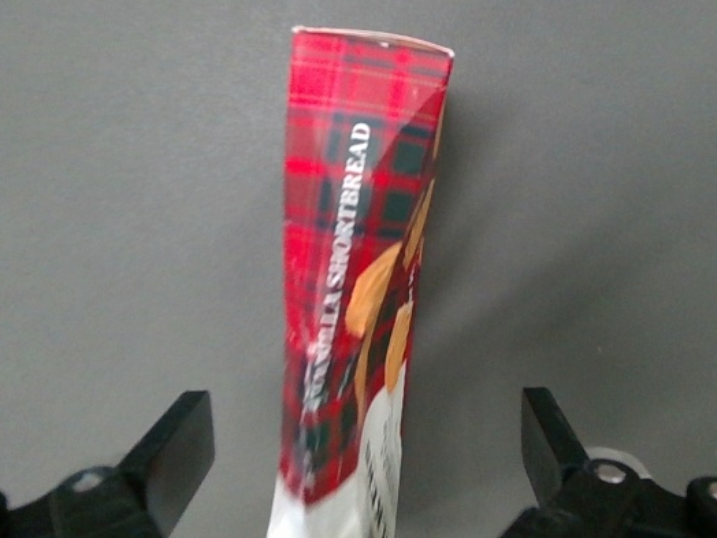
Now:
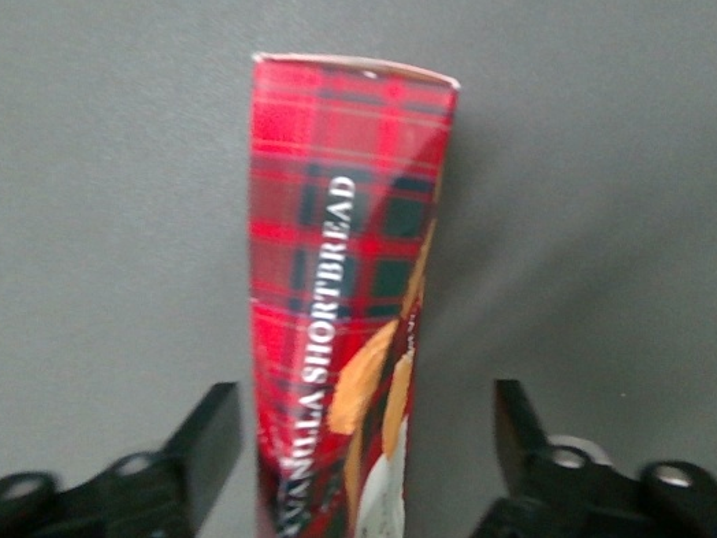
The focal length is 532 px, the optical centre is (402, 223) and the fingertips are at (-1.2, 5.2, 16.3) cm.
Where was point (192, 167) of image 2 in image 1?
[220, 137]
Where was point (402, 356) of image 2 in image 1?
[404, 303]
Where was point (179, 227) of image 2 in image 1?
[208, 191]
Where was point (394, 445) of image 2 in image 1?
[395, 383]
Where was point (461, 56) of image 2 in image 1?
[460, 43]
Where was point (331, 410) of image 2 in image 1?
[347, 309]
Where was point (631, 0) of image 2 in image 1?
out of view
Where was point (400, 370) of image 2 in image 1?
[401, 315]
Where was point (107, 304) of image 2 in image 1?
[141, 258]
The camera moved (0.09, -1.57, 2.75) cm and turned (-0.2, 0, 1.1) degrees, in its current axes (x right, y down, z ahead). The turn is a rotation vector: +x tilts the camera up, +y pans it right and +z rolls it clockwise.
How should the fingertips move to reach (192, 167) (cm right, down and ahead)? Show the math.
In image 1: (220, 137)
Lens distortion: small
Corrected for the turn = (220, 137) rotated by (0.2, 0, -1.1) degrees = (218, 139)
Disparity in y = 139 − 167 = -28 px
Pixels from centre = 139 − 223 = -84 px
Depth = (focal length × move down − pixels from centre × move ahead) / disparity = (532 × (-1.57) − (-84) × 2.75) / (-28) = (-835.24 − (-231)) / (-28) = -604.24 / (-28) = 21.6 cm
Right of the camera = (x − centre x) × depth / focal length = (192 − 402) × 21.6 / 532 = -8.5 cm
Down from the camera = (y − centre y) × depth / focal length = (167 − 223) × 21.6 / 532 = -2.3 cm
Offset = (right, down, depth) − fingertips = (-8.5, -2.3, 21.6) − (-1.2, 5.2, 16.3) = (-7.3, -7.5, 5.3) cm
Would closing now pinch that exact spot? no
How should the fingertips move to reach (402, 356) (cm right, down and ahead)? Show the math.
In image 1: (404, 303)
Lens distortion: small
Corrected for the turn = (404, 303) rotated by (0.2, 0, -1.1) degrees = (406, 301)
Disparity in y = 301 − 356 = -55 px
Pixels from centre = 301 − 223 = 78 px
Depth = (focal length × move down − pixels from centre × move ahead) / disparity = (532 × (-1.57) − 78 × 2.75) / (-55) = (-835.24 − 214.5) / (-55) = -1049.74 / (-55) = 19.1 cm
Right of the camera = (x − centre x) × depth / focal length = (402 − 402) × 19.1 / 532 = 0.0 cm
Down from the camera = (y − centre y) × depth / focal length = (356 − 223) × 19.1 / 532 = 4.8 cm
Offset = (right, down, depth) − fingertips = (0.0, 4.8, 19.1) − (-1.2, 5.2, 16.3) = (1.2, -0.4, 2.8) cm
Would closing now pinch that exact spot? no
